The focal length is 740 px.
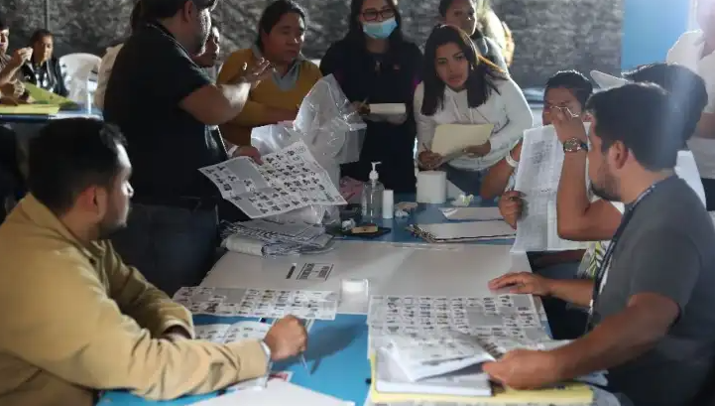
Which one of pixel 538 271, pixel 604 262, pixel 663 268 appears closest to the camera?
pixel 663 268

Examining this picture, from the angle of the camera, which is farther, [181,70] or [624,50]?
[624,50]

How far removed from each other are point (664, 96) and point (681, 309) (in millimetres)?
385

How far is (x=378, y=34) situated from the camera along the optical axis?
2775 mm

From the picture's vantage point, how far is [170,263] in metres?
1.84

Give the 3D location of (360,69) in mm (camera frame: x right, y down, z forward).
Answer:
(11, -500, 2779)

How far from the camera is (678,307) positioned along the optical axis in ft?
3.75

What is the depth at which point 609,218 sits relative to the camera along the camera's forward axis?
1.73 meters

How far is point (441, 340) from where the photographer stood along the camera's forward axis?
1.23 metres

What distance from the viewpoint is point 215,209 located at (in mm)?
1933

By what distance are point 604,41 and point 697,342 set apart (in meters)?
4.24

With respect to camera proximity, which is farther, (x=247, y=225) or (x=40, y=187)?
(x=247, y=225)

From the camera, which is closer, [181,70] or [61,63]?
[181,70]

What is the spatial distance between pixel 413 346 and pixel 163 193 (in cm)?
92

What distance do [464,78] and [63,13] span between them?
4003 millimetres

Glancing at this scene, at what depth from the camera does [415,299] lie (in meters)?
1.53

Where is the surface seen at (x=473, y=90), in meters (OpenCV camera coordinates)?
(0.40, -0.38, 2.53)

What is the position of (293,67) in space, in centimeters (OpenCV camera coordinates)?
(-24, -50, 272)

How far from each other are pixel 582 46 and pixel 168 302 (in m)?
4.50

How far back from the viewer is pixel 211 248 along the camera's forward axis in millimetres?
1902

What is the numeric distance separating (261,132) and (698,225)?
128cm

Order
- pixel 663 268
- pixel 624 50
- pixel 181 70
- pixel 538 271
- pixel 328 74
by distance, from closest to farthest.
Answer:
pixel 663 268, pixel 181 70, pixel 538 271, pixel 328 74, pixel 624 50

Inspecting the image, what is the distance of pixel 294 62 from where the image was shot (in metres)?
2.71
